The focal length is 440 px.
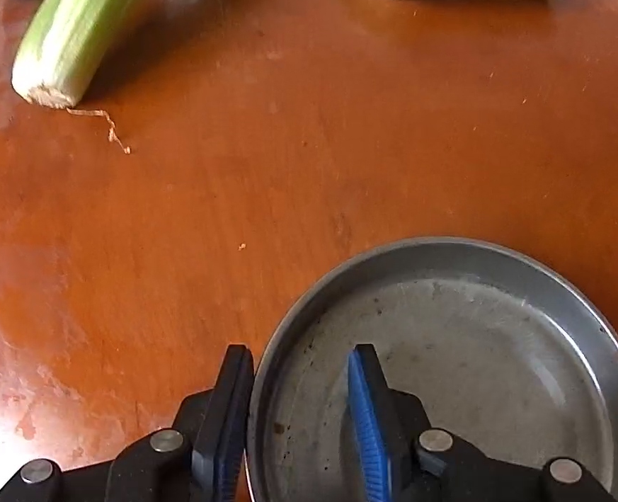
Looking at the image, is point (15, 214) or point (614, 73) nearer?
point (15, 214)

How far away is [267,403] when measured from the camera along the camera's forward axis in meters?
0.120

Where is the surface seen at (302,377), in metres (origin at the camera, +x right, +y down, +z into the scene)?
(-0.002, 0.039, 0.130)

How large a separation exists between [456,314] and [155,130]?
0.503ft

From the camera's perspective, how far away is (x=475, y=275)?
0.496 feet

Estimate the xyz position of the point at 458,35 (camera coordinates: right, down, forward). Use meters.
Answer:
(0.097, -0.138, 0.244)

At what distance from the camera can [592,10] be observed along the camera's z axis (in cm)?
30.3

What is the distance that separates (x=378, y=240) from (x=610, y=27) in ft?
1.142

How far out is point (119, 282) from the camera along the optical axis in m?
0.157

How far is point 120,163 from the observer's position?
0.593ft

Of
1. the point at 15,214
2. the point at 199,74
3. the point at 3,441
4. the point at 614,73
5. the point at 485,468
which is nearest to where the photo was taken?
the point at 485,468

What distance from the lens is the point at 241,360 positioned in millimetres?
111

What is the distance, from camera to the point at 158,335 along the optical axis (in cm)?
14.9

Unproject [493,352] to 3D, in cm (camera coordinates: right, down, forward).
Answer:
(6.6, 3.7, 14.4)

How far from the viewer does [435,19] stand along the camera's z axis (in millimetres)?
250

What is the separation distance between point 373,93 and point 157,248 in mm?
131

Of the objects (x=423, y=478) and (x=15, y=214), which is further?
(x=15, y=214)

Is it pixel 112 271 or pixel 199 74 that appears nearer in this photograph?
pixel 112 271

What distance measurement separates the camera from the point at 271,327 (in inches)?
6.09

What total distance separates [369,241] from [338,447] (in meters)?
0.082

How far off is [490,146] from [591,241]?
7.1 cm

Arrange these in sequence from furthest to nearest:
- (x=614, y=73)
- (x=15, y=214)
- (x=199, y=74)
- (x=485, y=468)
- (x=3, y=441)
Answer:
(x=614, y=73)
(x=199, y=74)
(x=15, y=214)
(x=3, y=441)
(x=485, y=468)

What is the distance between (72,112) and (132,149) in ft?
0.158
